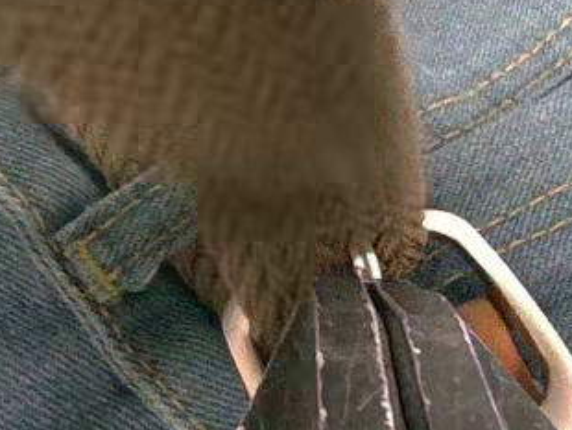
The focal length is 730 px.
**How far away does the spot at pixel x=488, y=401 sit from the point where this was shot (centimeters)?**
6.6

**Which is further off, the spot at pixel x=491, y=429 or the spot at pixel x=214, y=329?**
spot at pixel x=214, y=329

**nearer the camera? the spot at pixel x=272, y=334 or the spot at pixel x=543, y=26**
spot at pixel x=272, y=334

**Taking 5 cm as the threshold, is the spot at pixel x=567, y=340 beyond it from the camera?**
yes

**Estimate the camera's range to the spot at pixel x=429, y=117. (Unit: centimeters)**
13.0

